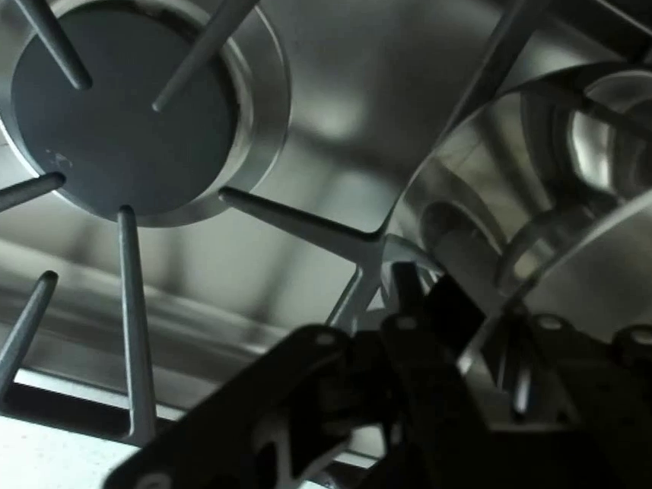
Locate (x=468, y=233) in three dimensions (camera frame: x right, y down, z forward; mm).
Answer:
(43, -3, 168)

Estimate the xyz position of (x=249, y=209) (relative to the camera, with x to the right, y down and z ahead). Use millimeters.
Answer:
(-30, -14, 221)

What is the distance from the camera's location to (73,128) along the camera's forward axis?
0.772 feet

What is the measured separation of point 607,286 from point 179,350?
22.7cm

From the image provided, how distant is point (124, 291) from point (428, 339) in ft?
0.516

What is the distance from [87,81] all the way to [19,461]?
0.246m

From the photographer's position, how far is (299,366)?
0.111 m

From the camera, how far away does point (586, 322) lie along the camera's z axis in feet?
0.848

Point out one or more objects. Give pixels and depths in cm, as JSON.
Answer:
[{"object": "bare burner", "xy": [120, 112], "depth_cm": 23.3}]

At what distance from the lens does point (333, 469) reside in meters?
0.320

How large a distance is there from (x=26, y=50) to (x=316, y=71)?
12.5 centimetres

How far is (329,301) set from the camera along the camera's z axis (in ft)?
1.095

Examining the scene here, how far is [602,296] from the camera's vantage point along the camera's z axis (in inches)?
10.15

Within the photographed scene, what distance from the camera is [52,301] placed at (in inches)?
11.72

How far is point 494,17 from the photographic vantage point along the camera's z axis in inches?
10.66

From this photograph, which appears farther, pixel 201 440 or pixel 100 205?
pixel 100 205

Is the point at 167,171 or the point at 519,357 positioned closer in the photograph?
the point at 519,357

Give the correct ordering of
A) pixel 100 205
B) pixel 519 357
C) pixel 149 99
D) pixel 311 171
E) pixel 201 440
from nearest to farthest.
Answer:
pixel 201 440 → pixel 519 357 → pixel 149 99 → pixel 100 205 → pixel 311 171
